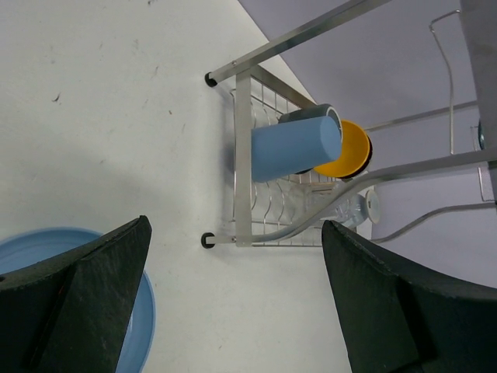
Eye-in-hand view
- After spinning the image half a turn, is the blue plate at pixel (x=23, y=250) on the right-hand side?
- yes
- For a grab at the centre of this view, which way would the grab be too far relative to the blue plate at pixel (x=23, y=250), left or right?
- right
